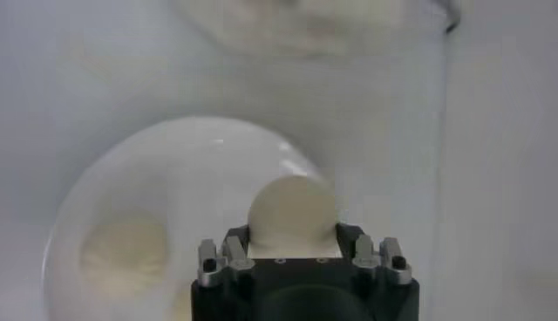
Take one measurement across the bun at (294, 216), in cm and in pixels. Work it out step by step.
True span ≈ 7.0 cm
Edge pixels: (247, 219), (336, 214)
Apparent span = √((336 − 247)² + (219 − 214)²) = 89 px
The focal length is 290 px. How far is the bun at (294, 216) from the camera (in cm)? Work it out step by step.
Depth = focal length × true span / apparent span = 290 × 7.0 / 89 = 22.8 cm
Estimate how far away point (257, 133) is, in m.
0.323
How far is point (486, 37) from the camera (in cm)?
46.2
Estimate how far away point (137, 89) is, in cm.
30.5
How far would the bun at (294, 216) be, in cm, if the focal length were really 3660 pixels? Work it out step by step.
Depth = focal length × true span / apparent span = 3660 × 7.0 / 89 = 287.9 cm
